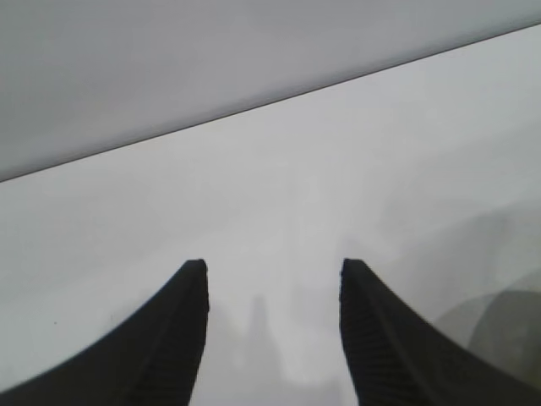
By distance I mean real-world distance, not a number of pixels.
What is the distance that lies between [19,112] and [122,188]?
0.277ft

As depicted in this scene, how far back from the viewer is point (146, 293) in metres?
0.298

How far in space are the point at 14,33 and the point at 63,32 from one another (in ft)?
0.083

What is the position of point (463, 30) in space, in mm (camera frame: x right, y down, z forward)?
(180, -153, 418)

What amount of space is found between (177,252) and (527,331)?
0.814ft

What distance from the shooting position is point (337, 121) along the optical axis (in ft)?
1.211

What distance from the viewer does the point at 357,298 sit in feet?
0.342

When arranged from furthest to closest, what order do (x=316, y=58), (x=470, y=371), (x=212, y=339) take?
(x=316, y=58), (x=212, y=339), (x=470, y=371)

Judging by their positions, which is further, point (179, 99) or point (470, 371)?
point (179, 99)

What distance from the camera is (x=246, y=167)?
1.127 ft

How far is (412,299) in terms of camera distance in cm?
30.8

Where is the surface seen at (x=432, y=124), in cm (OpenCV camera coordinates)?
(13.5, -5.7, 37.4)

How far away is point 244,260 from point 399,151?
0.512ft

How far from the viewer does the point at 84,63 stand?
11.34 inches

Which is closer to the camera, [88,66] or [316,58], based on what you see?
[88,66]

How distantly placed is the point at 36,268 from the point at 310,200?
0.651 ft

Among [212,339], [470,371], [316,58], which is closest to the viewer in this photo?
[470,371]

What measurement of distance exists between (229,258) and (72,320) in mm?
109

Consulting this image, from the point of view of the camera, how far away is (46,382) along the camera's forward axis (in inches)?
2.59

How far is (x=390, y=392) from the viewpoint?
3.15 inches

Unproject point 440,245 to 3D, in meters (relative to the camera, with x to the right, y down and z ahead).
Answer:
(0.123, 0.040, 0.326)

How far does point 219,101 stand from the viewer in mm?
374
